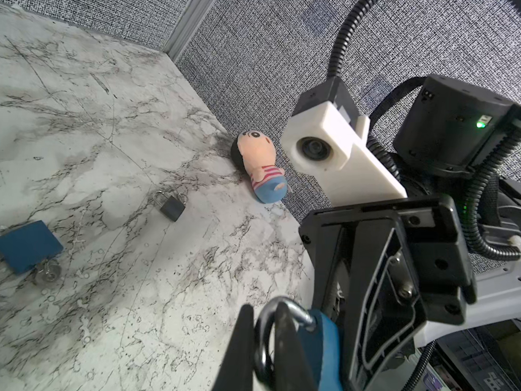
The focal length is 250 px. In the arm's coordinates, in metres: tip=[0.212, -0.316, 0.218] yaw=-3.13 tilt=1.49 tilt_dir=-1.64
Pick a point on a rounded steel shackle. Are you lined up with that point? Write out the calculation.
Rounded steel shackle: pixel (265, 330)
Spot straight below the gripper: (260, 320)
Gap right in the image ≈ -0.007 m
Gap up in the image ≈ -0.009 m
Image right, in the arm's axes = (cos(yaw), sin(yaw)) = (cos(-3.13), sin(-3.13)) = (-1.000, -0.012)
Image up, in the arm's axes = (-sin(yaw), cos(yaw)) = (0.012, -1.000)
Move = gap right * image right + gap up * image up = -0.007 * (-1.000, -0.012) + (-0.009) * (0.012, -1.000) = (0.007, 0.009) m
Goal = tip + move = (0.212, -0.316) + (0.007, 0.009) = (0.219, -0.307) m
Length of the move = sqrt(0.007^2 + 0.009^2) = 0.011 m
Lined up (within 0.02 m)? 0.011 < 0.02, so yes
